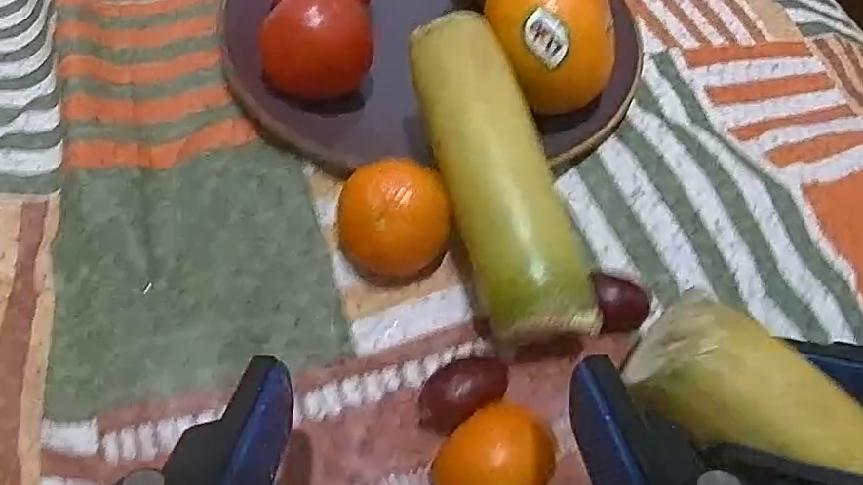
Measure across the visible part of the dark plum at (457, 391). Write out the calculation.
Actual size ≈ 2.9 cm
Edges: (421, 415), (504, 362)
Size in pixels = √((504 - 421)² + (415 - 362)²) = 98 px
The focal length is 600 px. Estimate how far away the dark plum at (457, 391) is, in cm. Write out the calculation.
Distance = focal length × actual size / size in pixels = 600 × 2.9 / 98 = 17.8 cm
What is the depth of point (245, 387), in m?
0.103
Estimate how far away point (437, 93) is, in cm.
19.1
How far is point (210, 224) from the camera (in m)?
0.204
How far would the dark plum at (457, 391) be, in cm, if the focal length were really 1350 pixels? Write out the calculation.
Distance = focal length × actual size / size in pixels = 1350 × 2.9 / 98 = 39.9 cm
